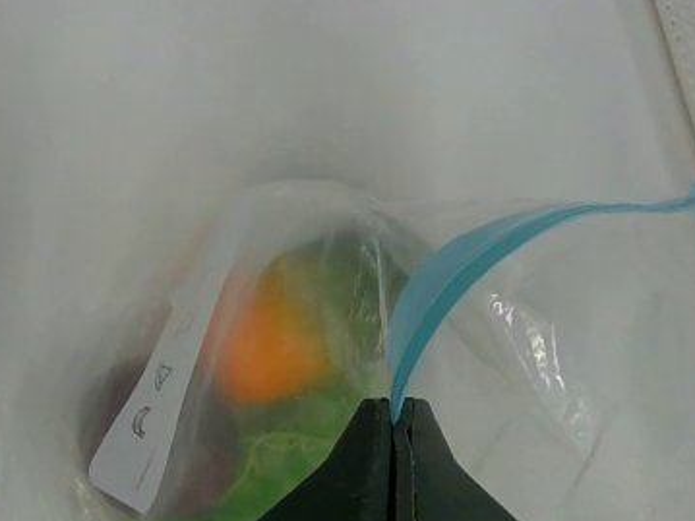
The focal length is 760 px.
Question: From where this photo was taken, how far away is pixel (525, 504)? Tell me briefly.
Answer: From the lens, pixel (525, 504) is about 41.0cm away.

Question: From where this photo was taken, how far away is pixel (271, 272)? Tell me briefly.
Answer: From the lens, pixel (271, 272) is about 35.1cm away.

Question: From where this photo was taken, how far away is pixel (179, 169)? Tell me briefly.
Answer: From the lens, pixel (179, 169) is about 35.8cm away.

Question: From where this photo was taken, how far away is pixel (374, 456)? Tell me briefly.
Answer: From the lens, pixel (374, 456) is about 10.9cm away.

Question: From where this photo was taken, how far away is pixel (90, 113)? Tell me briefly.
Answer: From the lens, pixel (90, 113) is about 34.3cm away.

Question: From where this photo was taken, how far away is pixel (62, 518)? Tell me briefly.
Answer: From the lens, pixel (62, 518) is about 30.9cm away.

